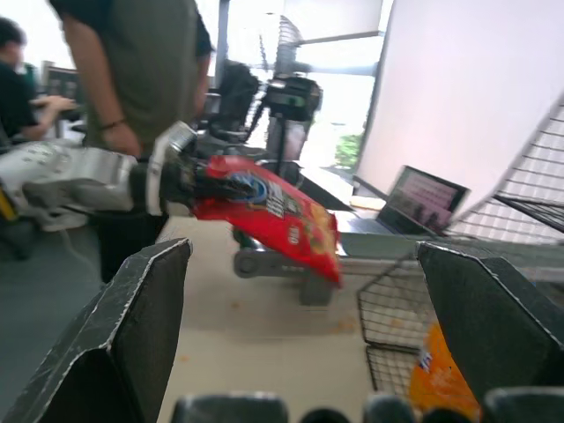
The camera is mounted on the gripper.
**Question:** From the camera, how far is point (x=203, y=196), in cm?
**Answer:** 38.0

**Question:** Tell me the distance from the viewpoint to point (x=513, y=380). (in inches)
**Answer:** 2.6

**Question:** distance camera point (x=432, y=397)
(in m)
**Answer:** 0.303

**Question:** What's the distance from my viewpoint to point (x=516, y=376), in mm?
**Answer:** 65

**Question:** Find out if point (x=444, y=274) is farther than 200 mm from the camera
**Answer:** No.

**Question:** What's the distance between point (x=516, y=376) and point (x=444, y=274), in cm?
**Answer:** 2.9

